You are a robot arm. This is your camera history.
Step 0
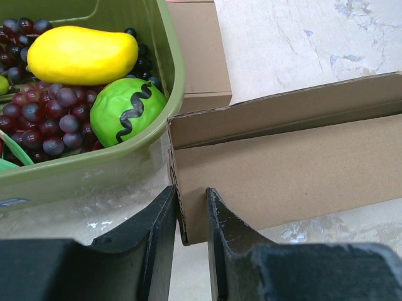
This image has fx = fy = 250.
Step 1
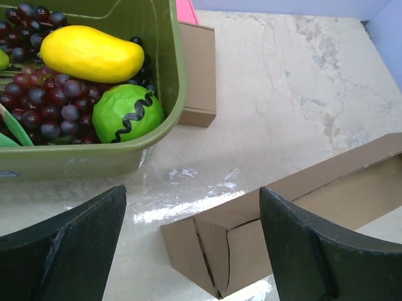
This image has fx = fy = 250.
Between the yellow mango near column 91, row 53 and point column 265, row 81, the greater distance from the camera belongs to point column 265, row 81.
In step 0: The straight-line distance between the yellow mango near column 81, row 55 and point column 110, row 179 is 0.138 meters.
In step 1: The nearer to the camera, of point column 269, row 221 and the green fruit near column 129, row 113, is point column 269, row 221.
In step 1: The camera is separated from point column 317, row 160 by 0.476 meters.
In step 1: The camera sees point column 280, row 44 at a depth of 0.567 meters.
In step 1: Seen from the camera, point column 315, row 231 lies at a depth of 0.082 meters.
